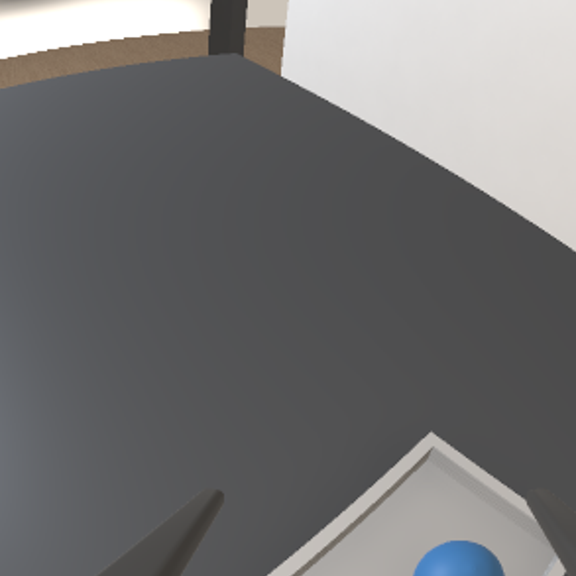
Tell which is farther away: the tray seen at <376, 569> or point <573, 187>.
point <573, 187>
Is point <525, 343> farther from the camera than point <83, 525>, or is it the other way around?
point <525, 343>
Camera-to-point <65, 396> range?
29.7 centimetres
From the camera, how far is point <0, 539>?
21.8 centimetres
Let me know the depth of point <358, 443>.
28.4 centimetres
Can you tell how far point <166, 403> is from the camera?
30.0 centimetres
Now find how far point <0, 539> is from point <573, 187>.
67.9 centimetres
